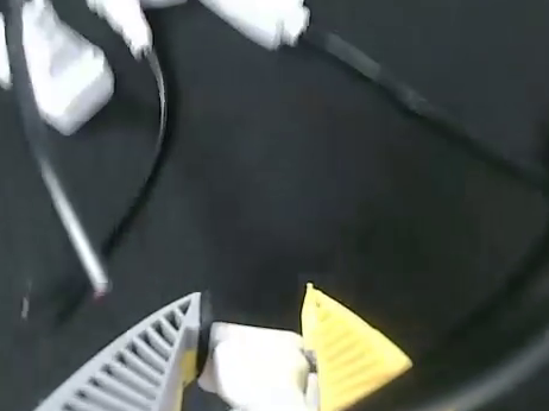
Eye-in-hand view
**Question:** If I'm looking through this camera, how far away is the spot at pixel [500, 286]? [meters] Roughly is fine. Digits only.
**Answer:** 0.21

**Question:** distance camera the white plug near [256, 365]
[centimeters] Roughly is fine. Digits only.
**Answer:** 11

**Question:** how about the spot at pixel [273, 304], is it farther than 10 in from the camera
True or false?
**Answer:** False

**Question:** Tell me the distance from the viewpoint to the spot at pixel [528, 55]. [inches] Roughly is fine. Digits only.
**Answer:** 10

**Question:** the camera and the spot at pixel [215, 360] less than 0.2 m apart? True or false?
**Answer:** True

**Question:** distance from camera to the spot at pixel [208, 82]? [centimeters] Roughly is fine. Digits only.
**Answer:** 24

